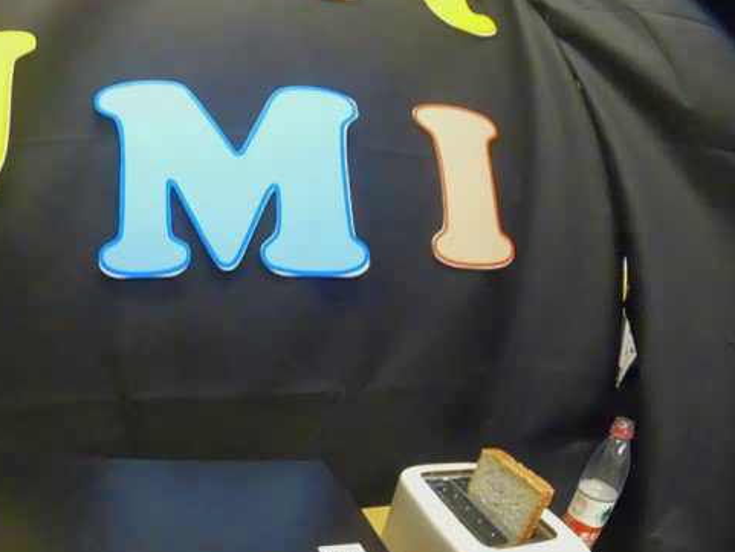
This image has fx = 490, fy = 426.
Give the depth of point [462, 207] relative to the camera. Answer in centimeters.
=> 80.1 centimeters
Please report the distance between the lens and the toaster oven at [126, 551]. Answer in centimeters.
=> 21.1 centimeters
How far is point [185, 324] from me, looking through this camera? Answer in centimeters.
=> 57.5 centimeters
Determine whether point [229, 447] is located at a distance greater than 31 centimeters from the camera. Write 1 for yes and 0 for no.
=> 1
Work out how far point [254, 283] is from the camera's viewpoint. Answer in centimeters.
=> 62.3 centimeters
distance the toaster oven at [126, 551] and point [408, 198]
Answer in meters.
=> 0.656 meters
